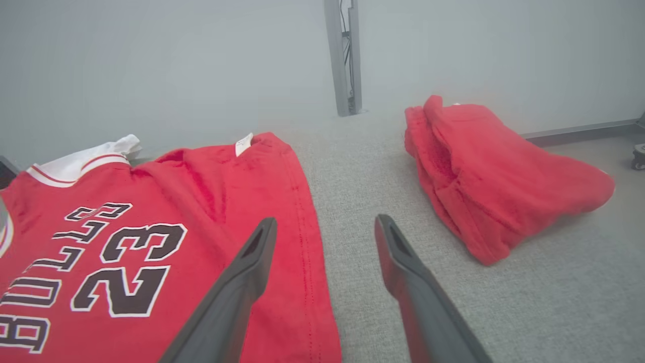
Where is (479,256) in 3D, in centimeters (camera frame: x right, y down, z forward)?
(11.0, 3.8, 17.3)

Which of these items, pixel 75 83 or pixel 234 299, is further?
pixel 75 83

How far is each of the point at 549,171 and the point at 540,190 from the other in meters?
0.032

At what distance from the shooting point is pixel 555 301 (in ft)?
0.510

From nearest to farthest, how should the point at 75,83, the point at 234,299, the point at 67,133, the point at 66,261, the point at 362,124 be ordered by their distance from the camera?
the point at 234,299, the point at 66,261, the point at 362,124, the point at 75,83, the point at 67,133

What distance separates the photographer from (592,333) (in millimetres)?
141

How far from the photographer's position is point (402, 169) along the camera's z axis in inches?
10.41

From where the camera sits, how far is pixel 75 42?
0.503m

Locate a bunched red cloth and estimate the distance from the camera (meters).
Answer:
[484,172], 0.168 meters

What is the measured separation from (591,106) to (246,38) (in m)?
0.974

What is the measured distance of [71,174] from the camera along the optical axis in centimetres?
32.7

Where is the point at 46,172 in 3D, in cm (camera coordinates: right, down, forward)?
(-37.2, -4.0, 32.0)

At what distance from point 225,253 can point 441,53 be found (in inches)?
26.12

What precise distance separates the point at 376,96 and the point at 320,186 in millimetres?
498

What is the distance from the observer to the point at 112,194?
28.1 centimetres

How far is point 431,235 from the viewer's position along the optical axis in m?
0.199

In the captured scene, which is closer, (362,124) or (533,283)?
(533,283)

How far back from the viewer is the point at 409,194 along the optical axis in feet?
0.771
